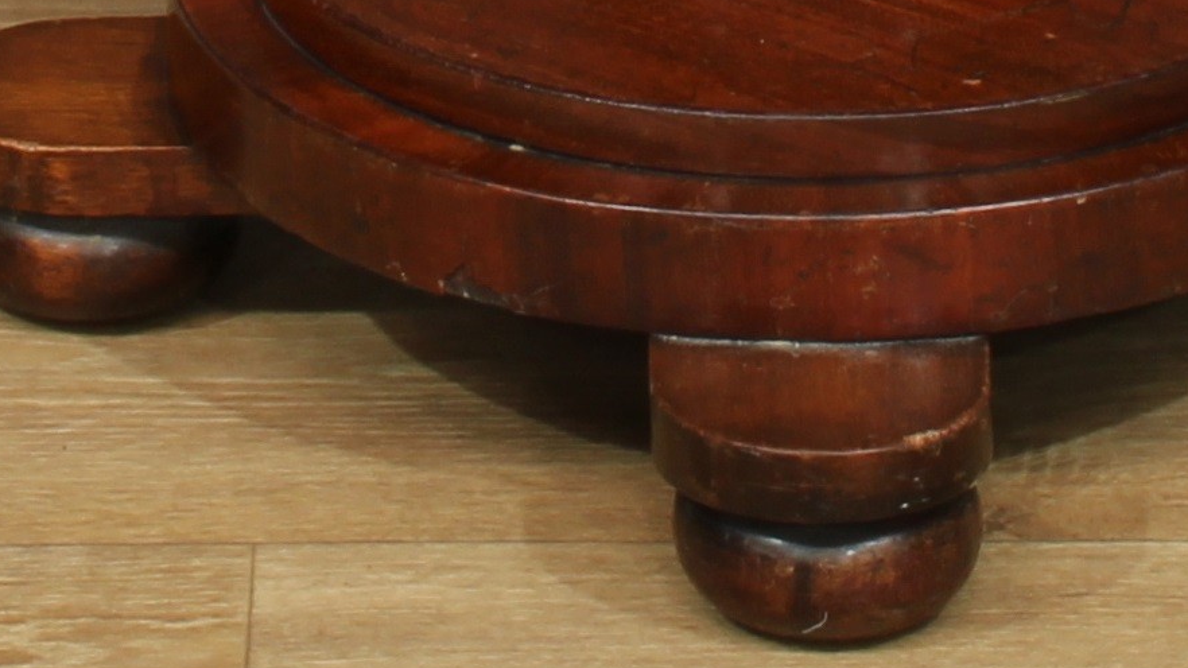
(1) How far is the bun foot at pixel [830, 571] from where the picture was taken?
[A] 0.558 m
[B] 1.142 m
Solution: B
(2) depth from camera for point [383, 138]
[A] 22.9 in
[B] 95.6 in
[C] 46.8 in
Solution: C
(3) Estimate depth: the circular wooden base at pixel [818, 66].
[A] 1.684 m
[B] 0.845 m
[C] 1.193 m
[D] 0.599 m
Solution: C
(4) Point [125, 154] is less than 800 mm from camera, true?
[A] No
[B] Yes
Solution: A
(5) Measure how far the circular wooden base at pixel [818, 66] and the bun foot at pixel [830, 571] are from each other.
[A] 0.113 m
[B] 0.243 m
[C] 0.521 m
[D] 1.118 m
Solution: A
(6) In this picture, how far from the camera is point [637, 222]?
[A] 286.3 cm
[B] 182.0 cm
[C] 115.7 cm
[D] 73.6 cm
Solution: C
